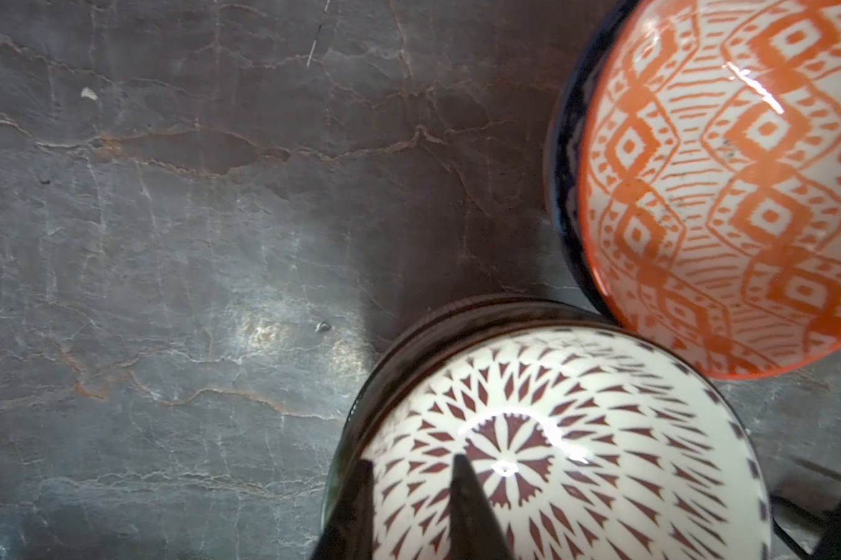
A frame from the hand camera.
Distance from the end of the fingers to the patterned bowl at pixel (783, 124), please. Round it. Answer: The gap is 17 cm.
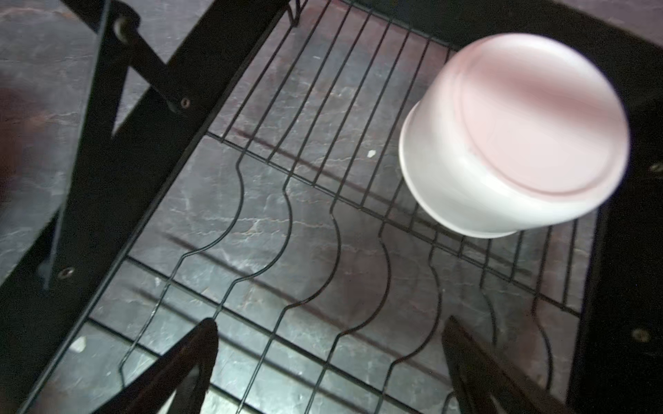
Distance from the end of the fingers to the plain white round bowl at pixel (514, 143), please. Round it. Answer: The gap is 12 cm.
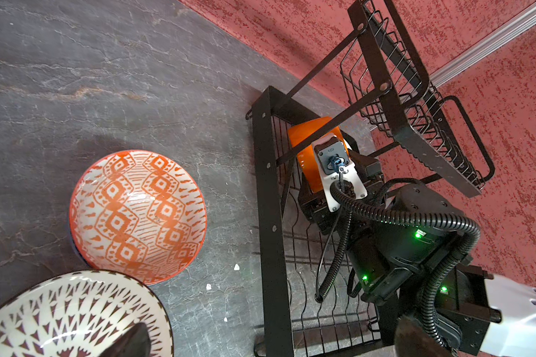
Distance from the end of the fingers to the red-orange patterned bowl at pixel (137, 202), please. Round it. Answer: The gap is 23 cm.
